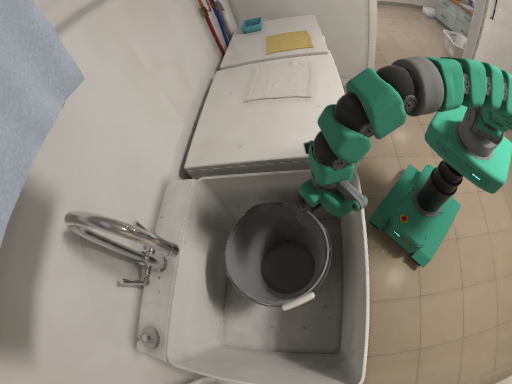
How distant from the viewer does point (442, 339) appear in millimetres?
816

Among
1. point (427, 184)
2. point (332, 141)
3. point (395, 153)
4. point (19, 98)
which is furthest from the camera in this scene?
point (395, 153)

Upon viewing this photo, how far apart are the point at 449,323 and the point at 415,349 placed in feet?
0.893

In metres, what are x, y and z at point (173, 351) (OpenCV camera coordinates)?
(-0.223, 0.431, 0.479)

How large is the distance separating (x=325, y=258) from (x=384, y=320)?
0.923 meters

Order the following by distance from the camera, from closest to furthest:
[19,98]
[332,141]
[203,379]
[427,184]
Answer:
[19,98], [332,141], [203,379], [427,184]

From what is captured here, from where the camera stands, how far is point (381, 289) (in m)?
1.099

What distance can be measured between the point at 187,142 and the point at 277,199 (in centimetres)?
42.9

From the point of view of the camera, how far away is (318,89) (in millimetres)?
768

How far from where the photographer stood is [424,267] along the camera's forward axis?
3.502ft

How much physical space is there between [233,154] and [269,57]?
0.606 meters

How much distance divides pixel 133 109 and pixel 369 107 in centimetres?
61.1

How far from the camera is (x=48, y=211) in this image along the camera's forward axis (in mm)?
317

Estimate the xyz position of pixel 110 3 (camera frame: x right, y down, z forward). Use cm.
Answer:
(-42.2, -54.7, 39.6)

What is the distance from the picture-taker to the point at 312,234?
66.8 centimetres

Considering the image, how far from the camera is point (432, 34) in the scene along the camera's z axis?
84.42 inches

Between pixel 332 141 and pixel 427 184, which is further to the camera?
pixel 427 184

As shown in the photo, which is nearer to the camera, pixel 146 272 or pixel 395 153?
pixel 146 272

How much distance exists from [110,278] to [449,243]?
1.738m

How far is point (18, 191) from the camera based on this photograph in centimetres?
9.0

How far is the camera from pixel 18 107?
0.277 feet

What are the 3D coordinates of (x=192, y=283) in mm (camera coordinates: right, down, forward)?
(-189, 272, 620)
